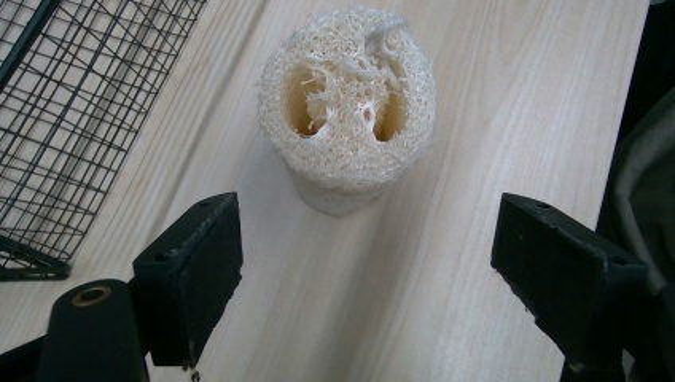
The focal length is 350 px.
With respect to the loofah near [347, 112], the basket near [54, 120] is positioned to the left in the frame.
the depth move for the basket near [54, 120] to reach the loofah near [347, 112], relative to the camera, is closer
